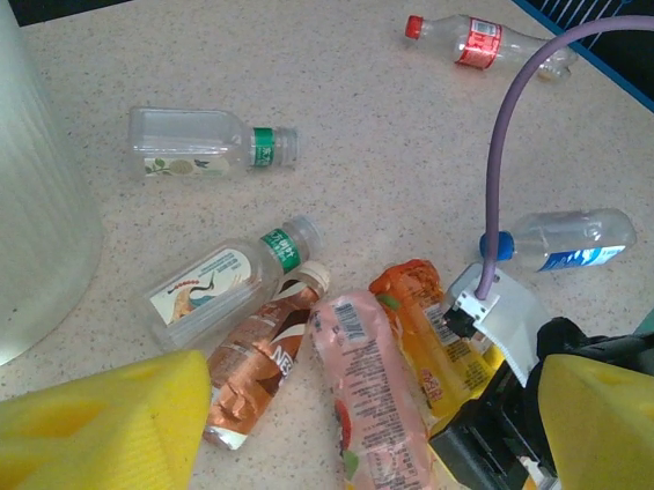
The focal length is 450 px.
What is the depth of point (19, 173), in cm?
25.2
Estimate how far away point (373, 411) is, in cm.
32.0
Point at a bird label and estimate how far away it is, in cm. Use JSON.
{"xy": [222, 279], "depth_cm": 35.7}
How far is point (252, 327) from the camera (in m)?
0.345
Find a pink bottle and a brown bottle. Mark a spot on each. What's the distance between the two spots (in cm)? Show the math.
Pink bottle: at (373, 386), depth: about 32.9 cm
Brown bottle: at (257, 357), depth: about 33.1 cm
Difference across the image: about 8.8 cm
Depth difference = 33.1 - 32.9 = 0.2 cm
Distance = sqrt(difference across the image^2 + depth difference^2) = sqrt(8.8^2 + 0.2^2) = 8.8 cm
